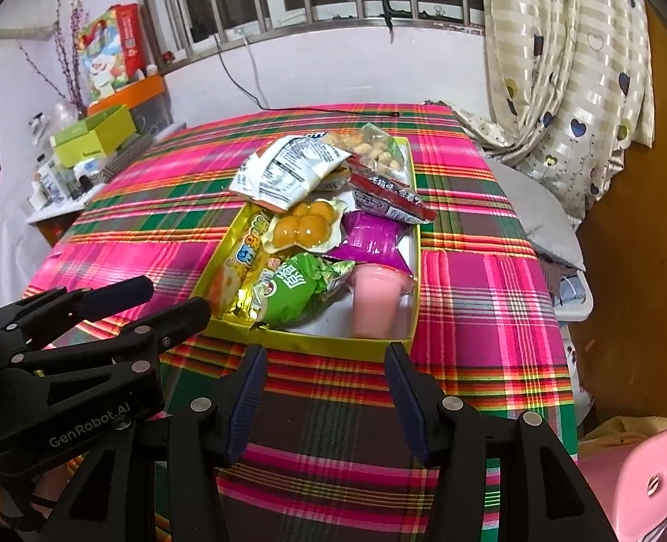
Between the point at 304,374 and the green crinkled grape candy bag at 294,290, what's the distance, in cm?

It's about 5.4 cm.

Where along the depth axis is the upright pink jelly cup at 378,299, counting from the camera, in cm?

About 17.7 cm.

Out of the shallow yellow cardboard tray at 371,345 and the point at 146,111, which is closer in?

The shallow yellow cardboard tray at 371,345, I think.

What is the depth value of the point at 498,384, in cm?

Roughly 14.7 cm.

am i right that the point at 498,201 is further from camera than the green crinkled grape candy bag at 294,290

yes

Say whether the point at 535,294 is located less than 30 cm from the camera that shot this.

yes

